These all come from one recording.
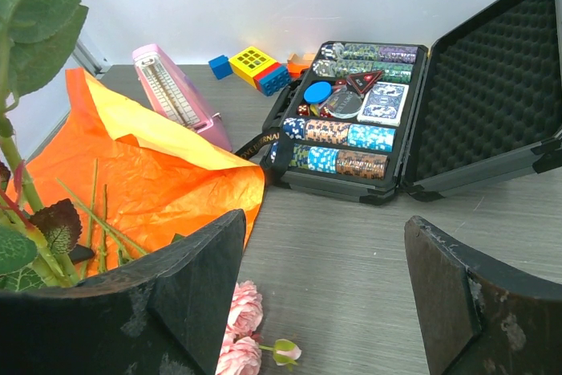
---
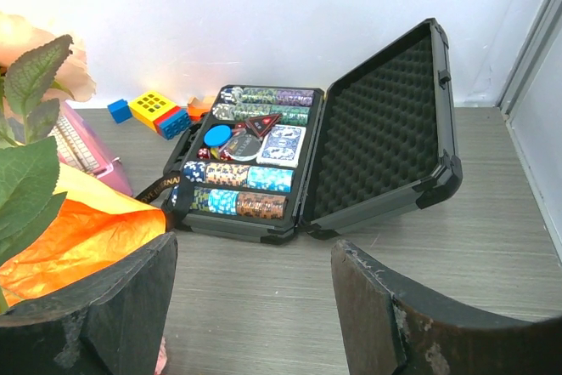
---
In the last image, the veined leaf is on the left.
